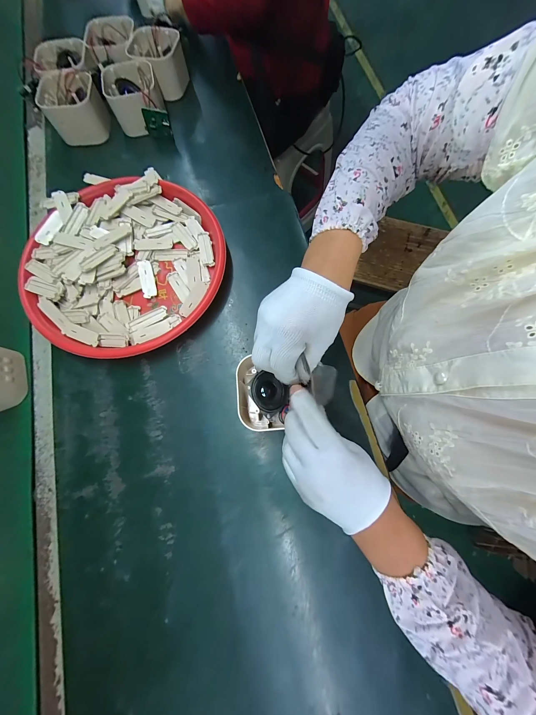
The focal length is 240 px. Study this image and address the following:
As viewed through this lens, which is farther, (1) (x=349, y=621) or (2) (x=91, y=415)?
(2) (x=91, y=415)

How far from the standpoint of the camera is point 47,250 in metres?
0.362

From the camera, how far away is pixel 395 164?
252mm

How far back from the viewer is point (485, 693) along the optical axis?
0.649ft

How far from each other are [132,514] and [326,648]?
0.265m

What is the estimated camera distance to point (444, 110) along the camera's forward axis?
21.5 centimetres

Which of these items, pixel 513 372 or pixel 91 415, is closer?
pixel 513 372

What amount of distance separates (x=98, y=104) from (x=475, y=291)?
659mm

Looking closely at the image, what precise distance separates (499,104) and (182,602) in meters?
0.556

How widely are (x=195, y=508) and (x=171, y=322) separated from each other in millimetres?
250

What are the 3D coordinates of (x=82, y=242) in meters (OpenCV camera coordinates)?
(-0.282, -0.175, 0.367)

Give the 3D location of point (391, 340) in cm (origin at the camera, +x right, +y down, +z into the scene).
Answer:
(14.0, -2.0, 27.4)

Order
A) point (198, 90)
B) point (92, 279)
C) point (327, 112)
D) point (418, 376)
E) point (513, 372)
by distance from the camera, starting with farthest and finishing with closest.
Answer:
point (327, 112) → point (198, 90) → point (92, 279) → point (418, 376) → point (513, 372)

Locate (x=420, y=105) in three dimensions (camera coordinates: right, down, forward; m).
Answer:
(0.150, -0.248, 0.238)

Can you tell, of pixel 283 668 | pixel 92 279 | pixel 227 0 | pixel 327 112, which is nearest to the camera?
pixel 283 668

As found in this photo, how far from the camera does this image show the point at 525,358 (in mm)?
164

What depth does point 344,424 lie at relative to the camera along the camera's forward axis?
12.78 inches

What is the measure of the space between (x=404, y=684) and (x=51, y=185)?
33.61 inches

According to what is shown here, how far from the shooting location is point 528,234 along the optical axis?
0.566 feet

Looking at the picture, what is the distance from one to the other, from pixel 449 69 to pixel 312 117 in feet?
2.378

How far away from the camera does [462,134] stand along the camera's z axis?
0.690 ft

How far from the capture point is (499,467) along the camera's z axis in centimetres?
17.5

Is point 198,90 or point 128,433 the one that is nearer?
point 128,433
